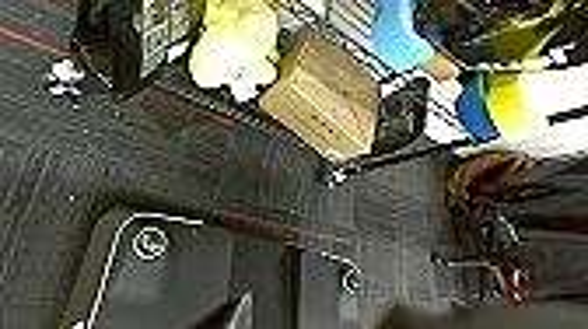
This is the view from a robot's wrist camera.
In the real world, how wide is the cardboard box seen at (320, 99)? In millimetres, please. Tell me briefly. Edge to edge, the cardboard box seen at (320, 99) spans 325 millimetres.
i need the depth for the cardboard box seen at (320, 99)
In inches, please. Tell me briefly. The cardboard box seen at (320, 99) lies at roughly 31.4 inches from the camera.
